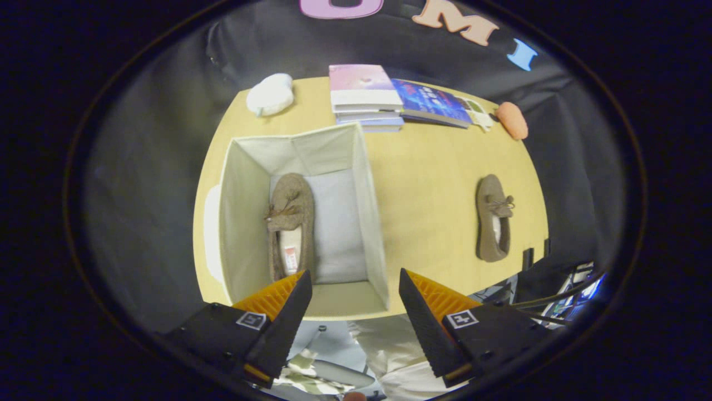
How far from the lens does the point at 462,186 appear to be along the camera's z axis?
409mm

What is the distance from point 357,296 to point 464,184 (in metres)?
0.389

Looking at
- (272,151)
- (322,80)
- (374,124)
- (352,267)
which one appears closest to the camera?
(272,151)

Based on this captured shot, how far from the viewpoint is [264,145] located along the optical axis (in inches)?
8.89

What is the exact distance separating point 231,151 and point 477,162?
58.3cm

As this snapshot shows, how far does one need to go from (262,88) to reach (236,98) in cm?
22.9

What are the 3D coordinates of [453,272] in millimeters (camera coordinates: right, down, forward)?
(208, 165, 348)

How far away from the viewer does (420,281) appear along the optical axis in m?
0.119

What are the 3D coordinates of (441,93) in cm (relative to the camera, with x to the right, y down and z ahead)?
(27.4, -44.2, 45.2)

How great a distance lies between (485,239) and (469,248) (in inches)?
1.89

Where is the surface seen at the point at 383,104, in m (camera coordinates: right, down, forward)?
(0.051, -0.262, 0.344)

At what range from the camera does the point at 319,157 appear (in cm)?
29.3

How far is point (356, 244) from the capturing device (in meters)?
0.339

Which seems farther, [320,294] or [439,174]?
[439,174]

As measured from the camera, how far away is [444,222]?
14.85 inches

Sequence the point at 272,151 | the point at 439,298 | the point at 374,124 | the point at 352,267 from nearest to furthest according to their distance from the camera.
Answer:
the point at 439,298, the point at 272,151, the point at 352,267, the point at 374,124

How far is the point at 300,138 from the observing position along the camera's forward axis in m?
0.222

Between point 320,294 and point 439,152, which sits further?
point 439,152

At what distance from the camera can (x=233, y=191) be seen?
0.217 meters

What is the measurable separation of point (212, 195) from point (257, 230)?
20.6 cm

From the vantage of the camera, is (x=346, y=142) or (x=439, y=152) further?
(x=439, y=152)

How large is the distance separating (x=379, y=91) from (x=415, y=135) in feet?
0.543

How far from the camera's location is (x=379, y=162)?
40.1 centimetres
